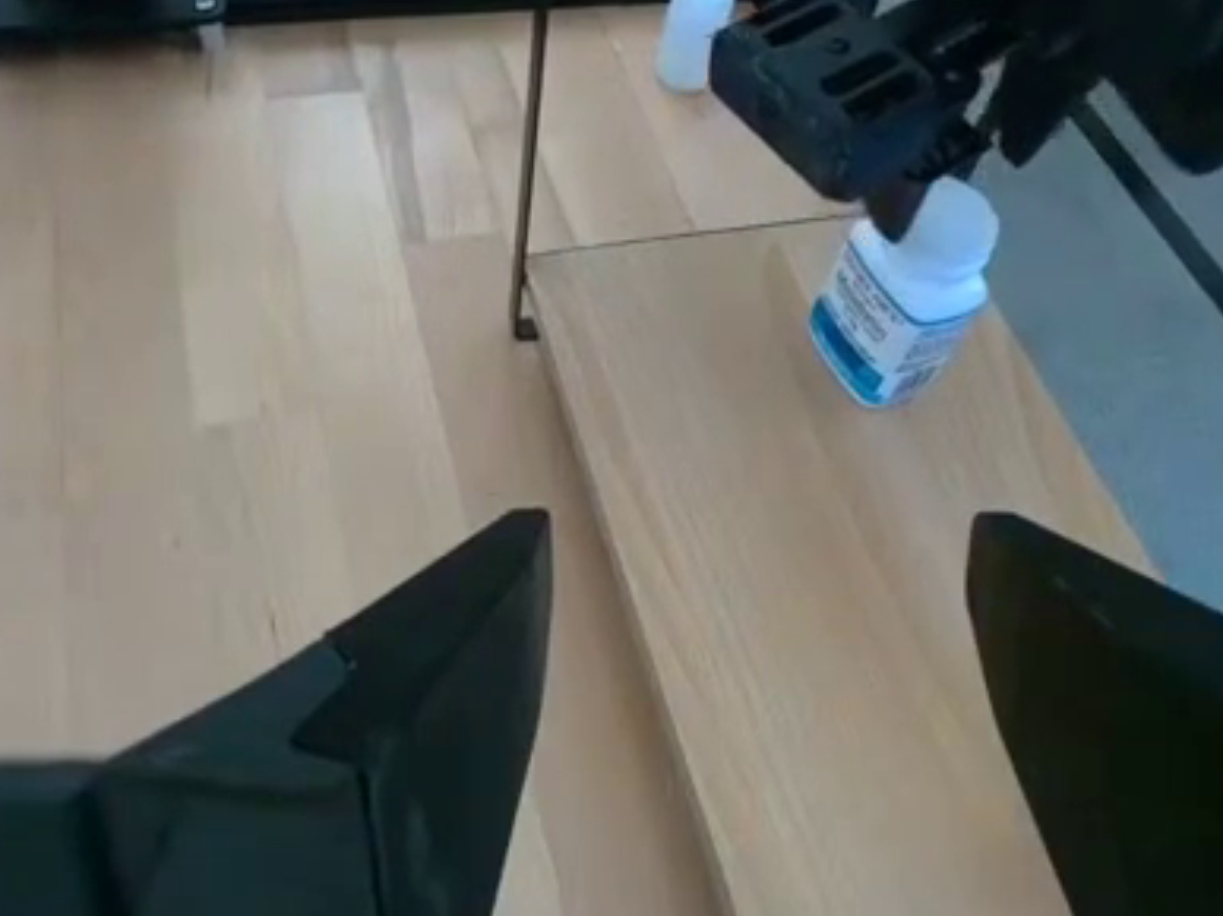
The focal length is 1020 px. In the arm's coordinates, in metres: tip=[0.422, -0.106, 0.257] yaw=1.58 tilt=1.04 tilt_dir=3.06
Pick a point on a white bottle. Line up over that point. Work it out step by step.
White bottle: pixel (905, 304)
Where the gripper would land: below the image
Gap right in the image ≈ 0.102 m
Gap up in the image ≈ 0.198 m
Image right, in the arm's axes = (cos(yaw), sin(yaw)) = (cos(1.58), sin(1.58)) = (-0.009, 1.000)
Image up, in the arm's axes = (-sin(yaw), cos(yaw)) = (-1.000, -0.009)
Move = gap right · image right + gap up · image up = 0.102 · (-0.009, 1.000) + 0.198 · (-1.000, -0.009) = (-0.199, 0.100) m
New position = tip + move = (0.422, -0.106) + (-0.199, 0.100) = (0.223, -0.006) m
Length of the move = √((-0.199)² + 0.100²) = 0.223 m
Already lined up (within 0.02 m)? 0.223 ≥ 0.02, so no
